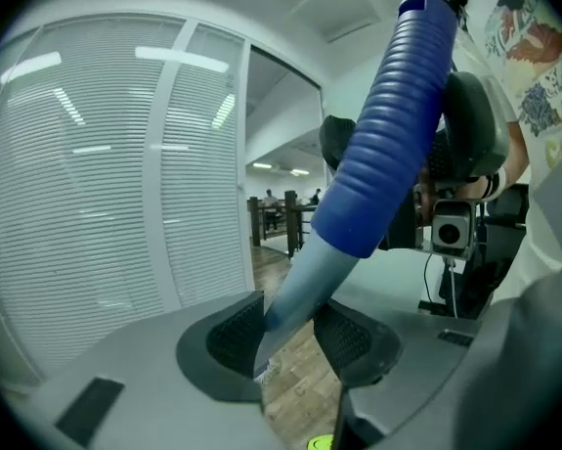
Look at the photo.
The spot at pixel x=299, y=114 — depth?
Maybe 211.7 centimetres.

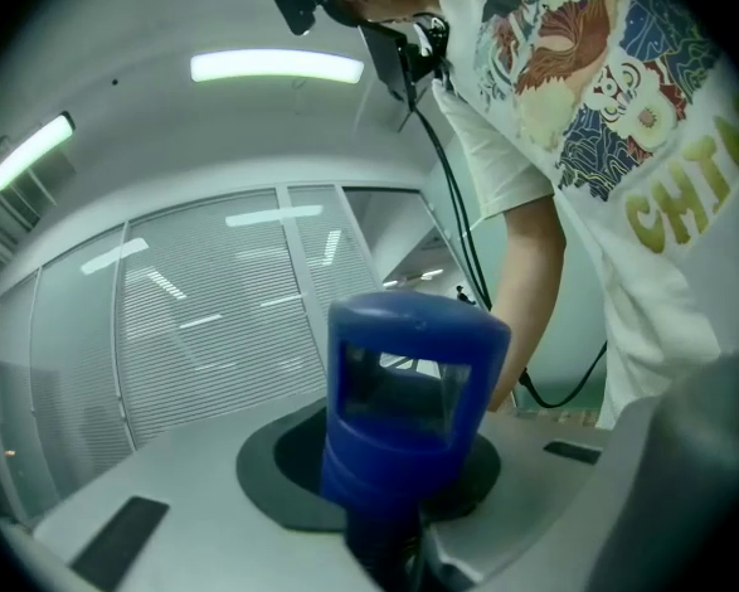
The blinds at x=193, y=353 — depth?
Maybe 75.0 centimetres.

